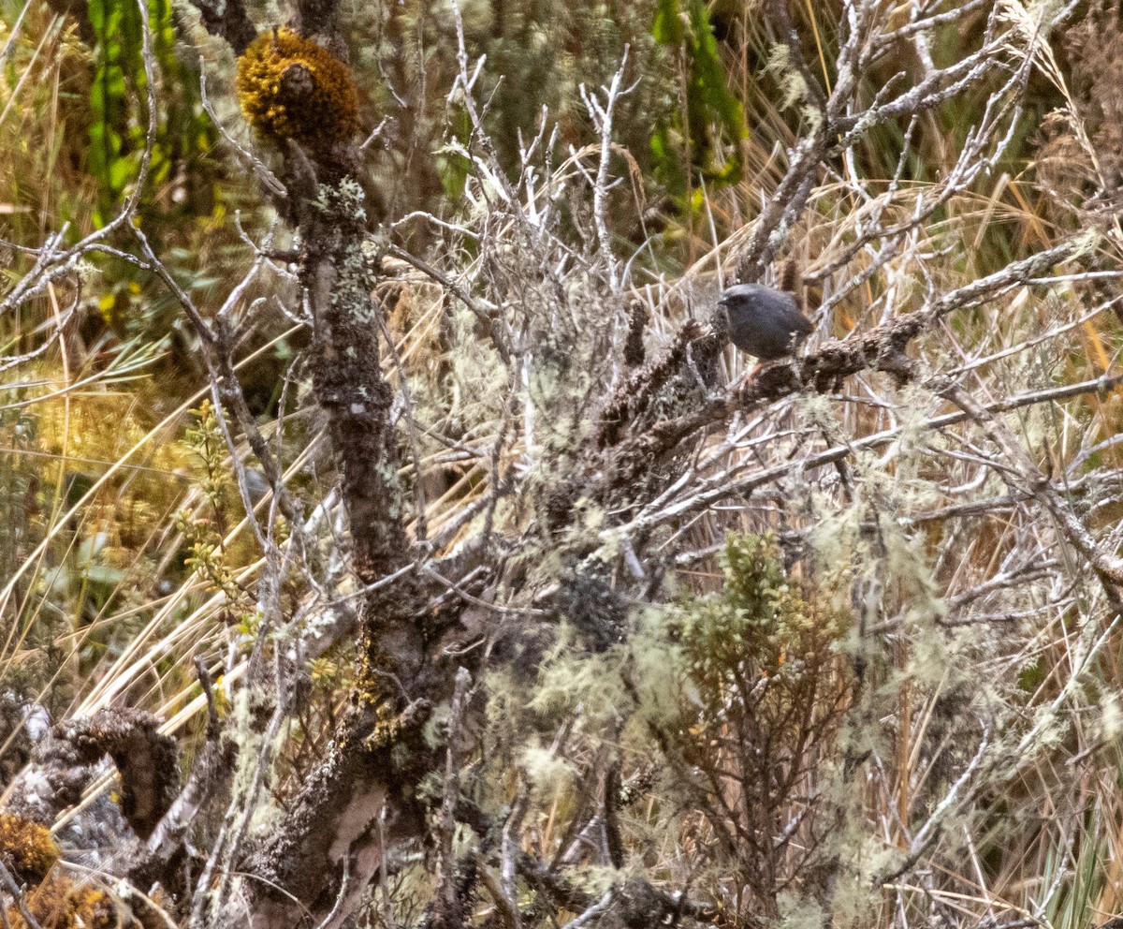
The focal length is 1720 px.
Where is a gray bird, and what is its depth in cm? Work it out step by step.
Position in the image: (764, 320)
Edge pixels: (721, 296), (799, 342)
Span in pixels = sqrt((799 - 721)^2 + (342 - 296)^2) = 91 px
Real span: about 9.1 cm
Distance from the camera = focal length * real span / span in pixels = 1720 * 9.1 / 91 = 172.0 cm
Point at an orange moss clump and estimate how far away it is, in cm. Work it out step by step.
Position in the image: (297, 91)
Edge pixels: (246, 50), (352, 136)
Span in pixels = sqrt((352 - 246)^2 + (136 - 50)^2) = 136 px
Real span: about 13.6 cm
Distance from the camera = focal length * real span / span in pixels = 1720 * 13.6 / 136 = 172.0 cm
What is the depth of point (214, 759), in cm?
190.7
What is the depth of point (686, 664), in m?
1.729
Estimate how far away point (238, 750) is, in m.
1.956
